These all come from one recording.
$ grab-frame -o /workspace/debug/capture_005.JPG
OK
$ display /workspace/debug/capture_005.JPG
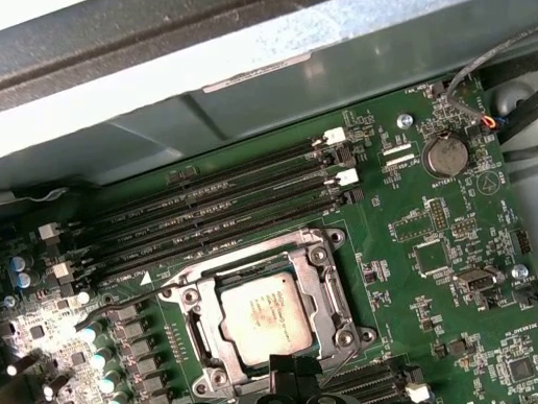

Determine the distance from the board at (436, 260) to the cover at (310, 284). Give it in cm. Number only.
6.9
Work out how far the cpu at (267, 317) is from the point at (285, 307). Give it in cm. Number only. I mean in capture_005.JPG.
1.1
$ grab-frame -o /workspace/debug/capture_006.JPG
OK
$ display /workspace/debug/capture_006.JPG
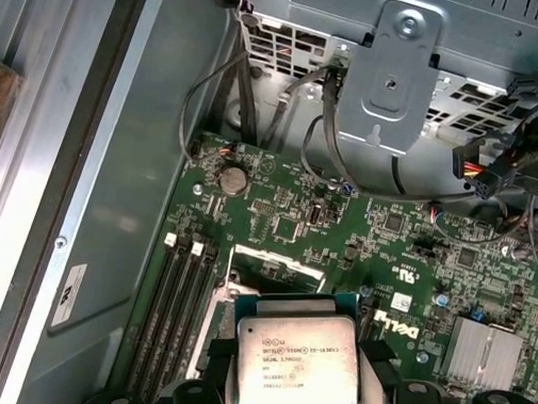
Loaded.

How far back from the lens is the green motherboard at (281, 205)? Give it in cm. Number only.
31.5
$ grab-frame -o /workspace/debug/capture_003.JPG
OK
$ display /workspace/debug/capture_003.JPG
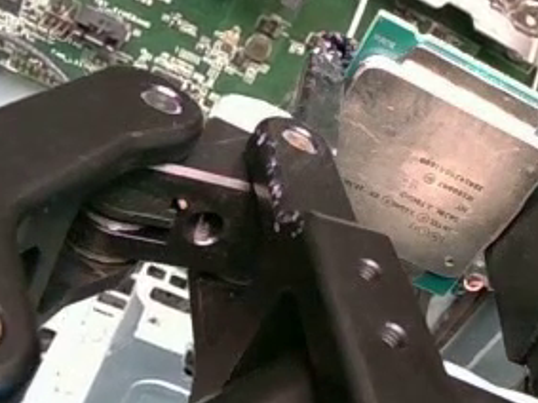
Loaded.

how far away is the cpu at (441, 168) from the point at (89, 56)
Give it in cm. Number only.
16.5
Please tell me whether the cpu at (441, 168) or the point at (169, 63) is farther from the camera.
point at (169, 63)
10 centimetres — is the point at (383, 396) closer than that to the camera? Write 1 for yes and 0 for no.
1
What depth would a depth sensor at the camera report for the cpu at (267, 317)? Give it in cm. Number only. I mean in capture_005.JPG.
21.1
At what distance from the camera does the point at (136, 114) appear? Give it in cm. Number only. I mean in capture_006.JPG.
21.0
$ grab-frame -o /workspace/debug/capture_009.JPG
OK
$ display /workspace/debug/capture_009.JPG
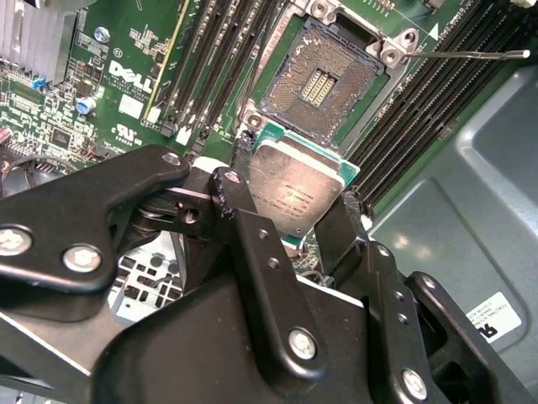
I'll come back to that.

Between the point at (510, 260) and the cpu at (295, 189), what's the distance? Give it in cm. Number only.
9.9
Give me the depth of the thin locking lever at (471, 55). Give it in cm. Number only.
13.7
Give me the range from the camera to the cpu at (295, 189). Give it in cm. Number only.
14.8
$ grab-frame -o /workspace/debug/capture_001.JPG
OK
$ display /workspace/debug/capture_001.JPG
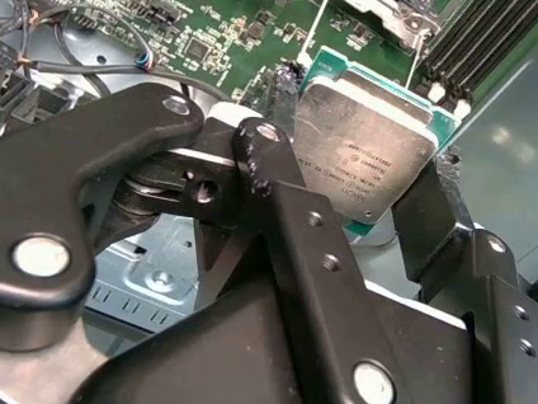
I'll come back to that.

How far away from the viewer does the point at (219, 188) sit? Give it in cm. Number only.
11.4
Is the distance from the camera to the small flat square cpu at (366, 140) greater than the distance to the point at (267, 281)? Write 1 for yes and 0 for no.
1
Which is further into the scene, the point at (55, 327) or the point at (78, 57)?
point at (78, 57)
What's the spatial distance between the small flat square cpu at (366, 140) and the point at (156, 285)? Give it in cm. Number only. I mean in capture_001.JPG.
21.0
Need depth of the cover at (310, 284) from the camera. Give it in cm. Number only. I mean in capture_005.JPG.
21.1
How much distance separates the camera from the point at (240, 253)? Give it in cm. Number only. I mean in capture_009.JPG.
8.3
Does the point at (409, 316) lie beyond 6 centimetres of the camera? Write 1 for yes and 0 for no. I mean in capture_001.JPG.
1
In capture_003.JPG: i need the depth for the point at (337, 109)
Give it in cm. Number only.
14.0
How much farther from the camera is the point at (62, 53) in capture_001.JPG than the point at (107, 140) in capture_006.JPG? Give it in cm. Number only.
13.7
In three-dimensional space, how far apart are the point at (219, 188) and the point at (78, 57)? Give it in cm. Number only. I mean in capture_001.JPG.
24.8
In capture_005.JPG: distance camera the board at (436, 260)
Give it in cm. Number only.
21.7
